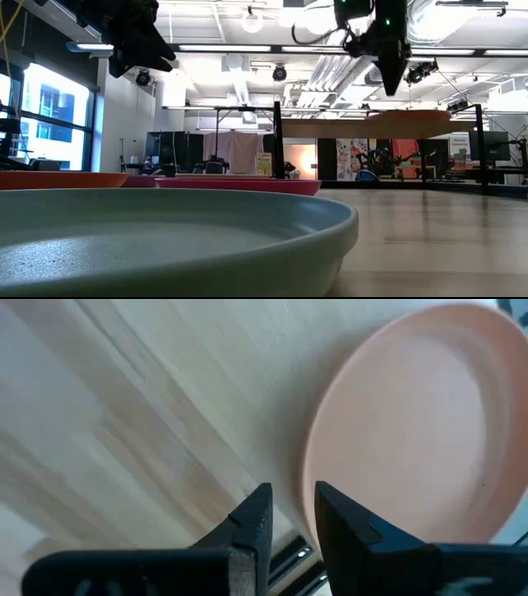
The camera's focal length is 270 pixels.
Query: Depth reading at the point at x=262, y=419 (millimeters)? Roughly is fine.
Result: 306
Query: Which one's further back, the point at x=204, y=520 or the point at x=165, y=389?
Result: point at x=204, y=520
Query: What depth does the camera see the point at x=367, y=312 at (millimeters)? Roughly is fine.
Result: 310
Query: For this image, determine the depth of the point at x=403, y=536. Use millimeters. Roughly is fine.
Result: 64
